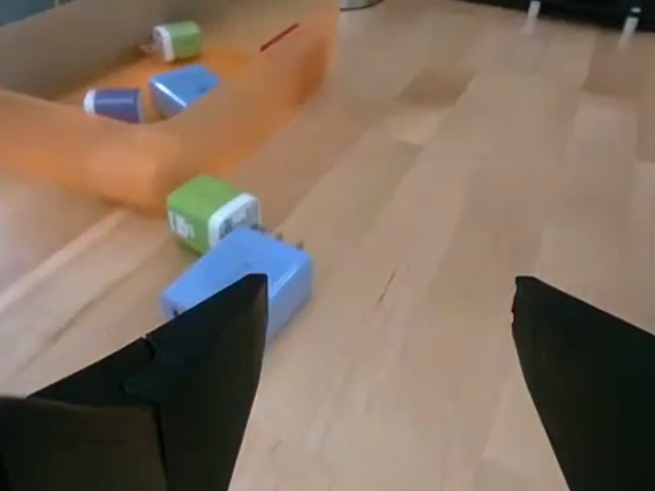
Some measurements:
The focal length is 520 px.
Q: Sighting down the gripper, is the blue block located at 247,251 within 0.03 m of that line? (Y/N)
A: N
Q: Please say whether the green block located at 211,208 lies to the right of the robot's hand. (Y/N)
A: N
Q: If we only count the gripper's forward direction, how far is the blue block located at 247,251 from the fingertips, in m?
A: 0.130 m.
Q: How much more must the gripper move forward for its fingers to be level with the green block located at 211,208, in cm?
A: 15.3 cm along the approach axis.
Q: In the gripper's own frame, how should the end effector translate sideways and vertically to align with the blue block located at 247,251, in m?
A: The in-plane displacement from the gripper axis to the blue block located at 247,251 amounts to 0.055 m left and 0.050 m down.
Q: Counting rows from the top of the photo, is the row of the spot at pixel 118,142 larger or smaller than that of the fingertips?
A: The row number is smaller for the spot at pixel 118,142.
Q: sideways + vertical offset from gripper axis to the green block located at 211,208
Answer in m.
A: The gripper should go 0.076 m left and 0.037 m down.
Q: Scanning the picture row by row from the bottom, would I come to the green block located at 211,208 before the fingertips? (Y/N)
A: N.
